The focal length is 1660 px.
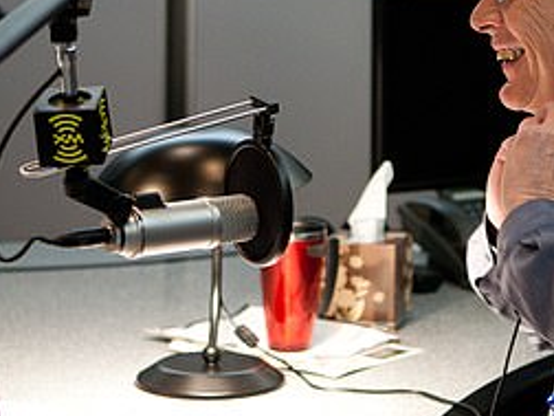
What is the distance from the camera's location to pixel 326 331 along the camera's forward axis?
8.12ft

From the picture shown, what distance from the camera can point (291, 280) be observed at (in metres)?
2.33

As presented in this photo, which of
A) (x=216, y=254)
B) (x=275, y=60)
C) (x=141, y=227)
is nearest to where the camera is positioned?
(x=141, y=227)

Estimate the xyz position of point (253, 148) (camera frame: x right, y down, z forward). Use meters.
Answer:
(-0.03, -0.07, 2.01)

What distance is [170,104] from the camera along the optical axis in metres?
4.12

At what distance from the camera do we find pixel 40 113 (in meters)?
1.42

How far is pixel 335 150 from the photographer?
409 centimetres

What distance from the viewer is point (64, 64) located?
1510 millimetres

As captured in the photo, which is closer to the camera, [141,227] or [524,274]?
[524,274]

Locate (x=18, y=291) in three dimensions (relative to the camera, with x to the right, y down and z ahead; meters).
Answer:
(-0.42, 0.14, 2.75)

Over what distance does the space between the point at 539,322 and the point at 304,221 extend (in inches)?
35.1

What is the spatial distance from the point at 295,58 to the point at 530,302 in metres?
2.57

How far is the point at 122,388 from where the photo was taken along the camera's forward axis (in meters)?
2.19

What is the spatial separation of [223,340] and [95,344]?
18 cm

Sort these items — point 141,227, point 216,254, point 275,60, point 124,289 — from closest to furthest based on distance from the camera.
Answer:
1. point 141,227
2. point 216,254
3. point 124,289
4. point 275,60

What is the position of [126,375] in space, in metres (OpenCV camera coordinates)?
(-0.20, 0.22, 2.25)

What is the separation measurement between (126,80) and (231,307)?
1.52 meters

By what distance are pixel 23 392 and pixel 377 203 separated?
664mm

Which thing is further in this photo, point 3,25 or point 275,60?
point 275,60

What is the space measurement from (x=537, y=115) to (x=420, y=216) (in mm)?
1186

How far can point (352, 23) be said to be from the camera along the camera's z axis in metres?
4.05

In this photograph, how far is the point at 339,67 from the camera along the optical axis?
406cm
